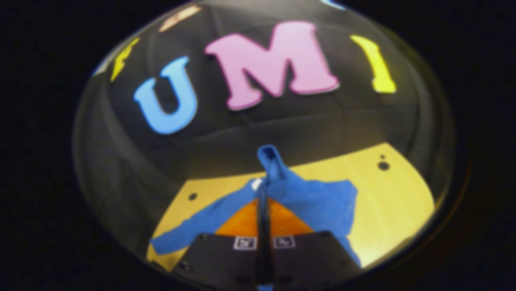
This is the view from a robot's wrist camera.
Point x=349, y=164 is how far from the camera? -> It's about 17.0 inches away.
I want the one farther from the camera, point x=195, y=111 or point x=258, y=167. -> I think point x=258, y=167.
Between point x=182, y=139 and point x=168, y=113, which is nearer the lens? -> Point x=168, y=113, I think.
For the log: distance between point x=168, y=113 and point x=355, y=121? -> Close to 28.8 inches.
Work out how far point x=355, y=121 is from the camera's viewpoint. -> Point x=355, y=121 sits about 15.0 inches away.
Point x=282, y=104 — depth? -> The depth is 15.0 inches.
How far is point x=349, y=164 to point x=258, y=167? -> My estimate is 15.6 inches.
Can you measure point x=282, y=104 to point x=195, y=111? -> approx 11.9 inches
